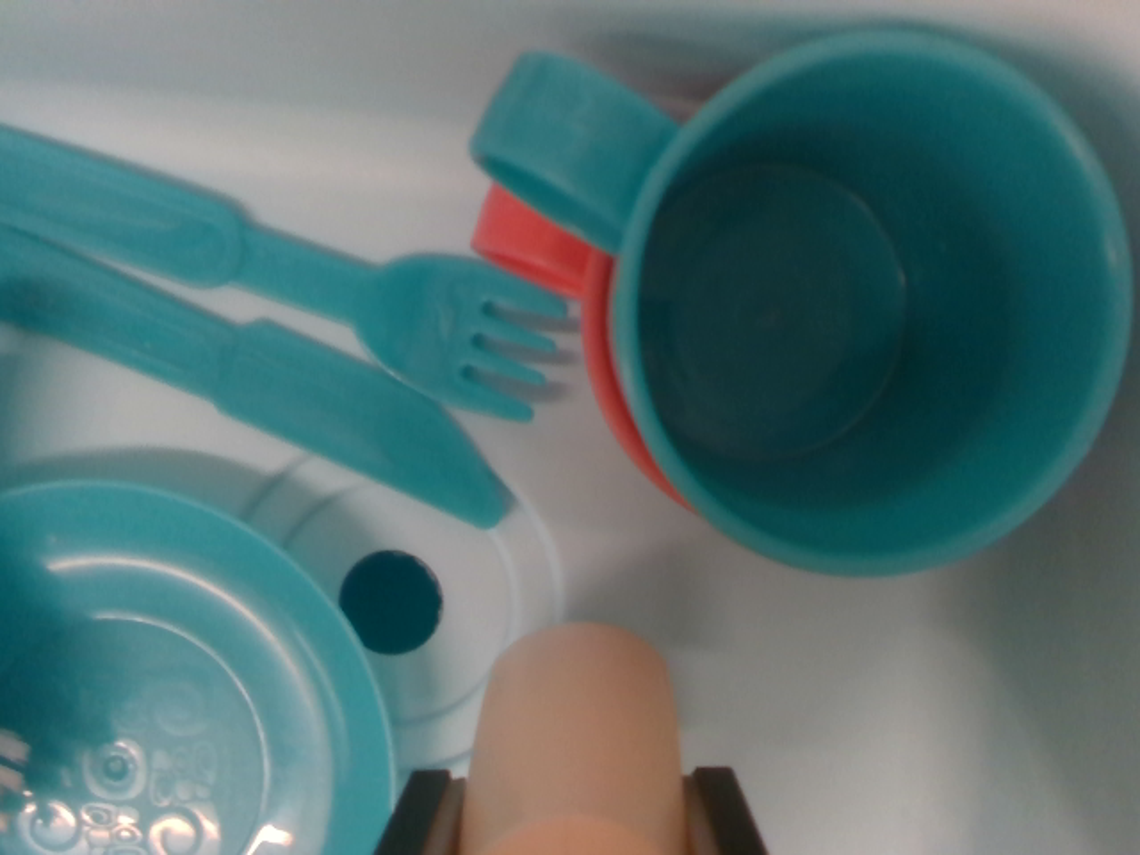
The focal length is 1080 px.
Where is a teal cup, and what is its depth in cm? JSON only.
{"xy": [873, 298], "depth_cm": 16.0}
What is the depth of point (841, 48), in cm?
11.3
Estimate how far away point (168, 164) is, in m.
0.182
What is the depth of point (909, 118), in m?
0.128
